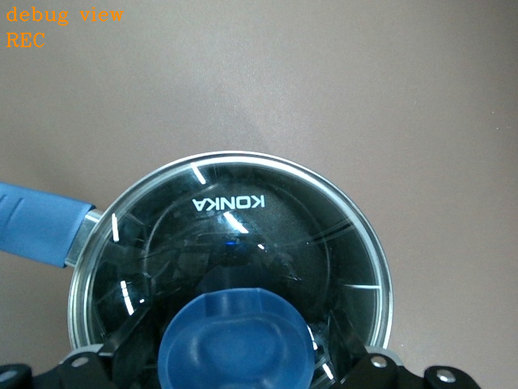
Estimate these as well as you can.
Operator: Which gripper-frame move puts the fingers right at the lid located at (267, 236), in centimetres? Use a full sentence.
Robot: Along the gripper's own axes, the lid located at (267, 236) is offset from the fingertips by 1.4 cm to the right, 4.1 cm up and 1.1 cm forward.
